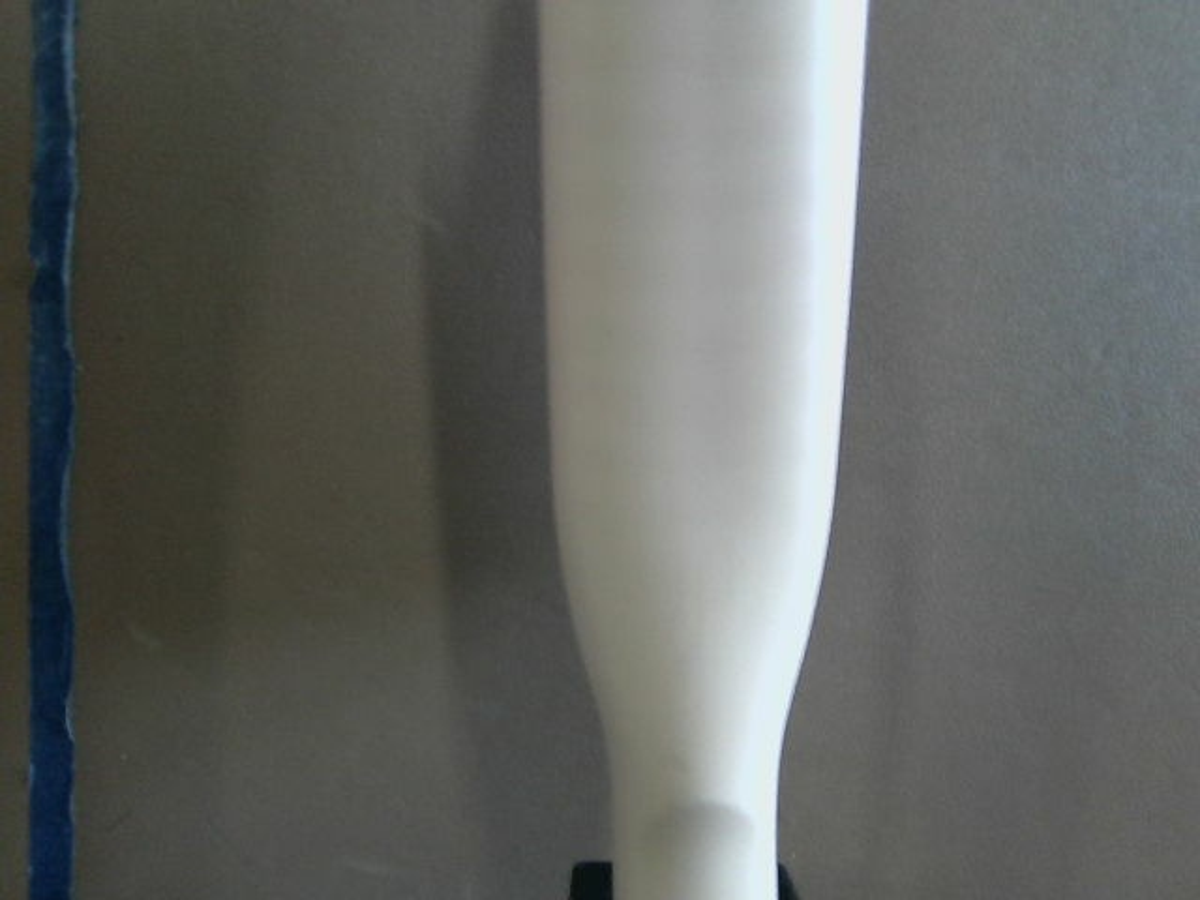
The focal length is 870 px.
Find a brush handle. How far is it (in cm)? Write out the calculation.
Pixel: (702, 117)
Edge pixels: (554, 450), (837, 450)
Size in the image = 837 - 554 = 283 px
True size ≈ 4.1 cm
Distance from the camera = focal length * true size / size in the image = 870 * 4.1 / 283 = 12.6 cm
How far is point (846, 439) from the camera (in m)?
0.189
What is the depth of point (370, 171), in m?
0.181
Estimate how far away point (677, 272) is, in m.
0.116
